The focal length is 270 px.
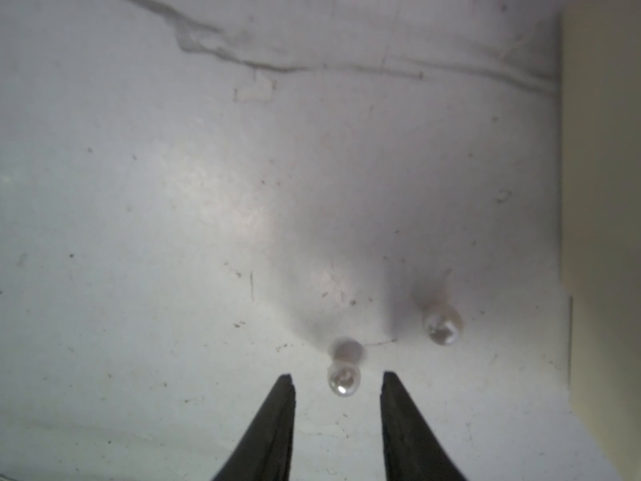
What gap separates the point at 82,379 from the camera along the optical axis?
13.1cm

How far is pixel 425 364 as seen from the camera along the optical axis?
11.5 centimetres

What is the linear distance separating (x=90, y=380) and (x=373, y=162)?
15.6cm

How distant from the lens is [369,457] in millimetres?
151

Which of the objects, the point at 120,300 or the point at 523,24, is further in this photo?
the point at 120,300

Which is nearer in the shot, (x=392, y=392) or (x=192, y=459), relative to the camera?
(x=392, y=392)

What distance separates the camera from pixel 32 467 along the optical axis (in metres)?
0.172

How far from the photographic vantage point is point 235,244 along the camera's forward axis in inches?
3.68

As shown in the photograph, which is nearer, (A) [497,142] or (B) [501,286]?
(A) [497,142]

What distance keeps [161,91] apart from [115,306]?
80 mm

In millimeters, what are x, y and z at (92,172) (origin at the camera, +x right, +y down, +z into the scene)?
(-68, -19, 85)

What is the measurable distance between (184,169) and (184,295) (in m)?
0.046

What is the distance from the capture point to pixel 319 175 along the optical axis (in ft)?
0.265

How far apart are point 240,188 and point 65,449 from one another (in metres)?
0.187

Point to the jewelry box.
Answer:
[629, 209]

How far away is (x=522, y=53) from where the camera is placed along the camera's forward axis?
6.3 cm

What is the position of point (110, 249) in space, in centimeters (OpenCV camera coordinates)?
(-7.2, 0.3, 9.7)

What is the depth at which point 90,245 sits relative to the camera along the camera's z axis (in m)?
0.097
